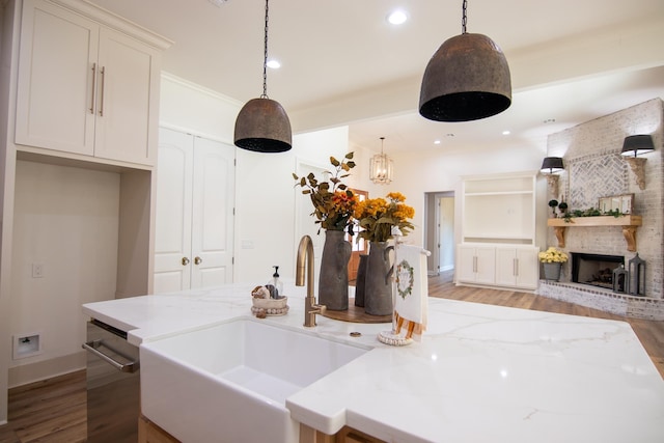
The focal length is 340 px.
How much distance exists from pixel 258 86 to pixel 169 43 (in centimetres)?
103

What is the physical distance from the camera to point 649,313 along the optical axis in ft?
15.5

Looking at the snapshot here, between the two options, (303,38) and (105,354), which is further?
(303,38)

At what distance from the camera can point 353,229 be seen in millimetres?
1573

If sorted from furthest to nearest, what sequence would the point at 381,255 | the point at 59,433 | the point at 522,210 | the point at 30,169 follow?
the point at 522,210 → the point at 30,169 → the point at 59,433 → the point at 381,255

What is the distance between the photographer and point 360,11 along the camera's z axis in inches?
95.0

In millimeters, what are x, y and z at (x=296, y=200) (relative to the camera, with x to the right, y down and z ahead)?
(-518, -300, 4879)

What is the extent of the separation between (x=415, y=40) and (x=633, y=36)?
5.39 ft

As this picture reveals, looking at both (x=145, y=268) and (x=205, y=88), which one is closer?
(x=145, y=268)

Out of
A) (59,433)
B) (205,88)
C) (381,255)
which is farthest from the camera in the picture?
(205,88)

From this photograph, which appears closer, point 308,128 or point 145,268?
point 145,268

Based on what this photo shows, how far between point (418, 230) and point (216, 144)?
18.2ft

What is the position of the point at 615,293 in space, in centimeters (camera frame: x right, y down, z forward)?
(429, 108, 509)

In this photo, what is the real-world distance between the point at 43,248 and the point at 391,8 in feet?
10.6

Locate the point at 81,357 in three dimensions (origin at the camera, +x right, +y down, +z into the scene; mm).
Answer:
(-2149, 1166, 2891)

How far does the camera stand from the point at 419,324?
103 centimetres

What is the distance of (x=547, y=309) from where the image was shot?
205 inches

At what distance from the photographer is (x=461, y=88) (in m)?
1.02

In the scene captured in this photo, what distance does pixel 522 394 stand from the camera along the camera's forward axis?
31.4 inches

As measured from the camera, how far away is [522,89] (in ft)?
9.93

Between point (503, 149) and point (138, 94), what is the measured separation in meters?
6.86

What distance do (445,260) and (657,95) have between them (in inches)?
237

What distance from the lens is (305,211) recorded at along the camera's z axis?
5152 millimetres
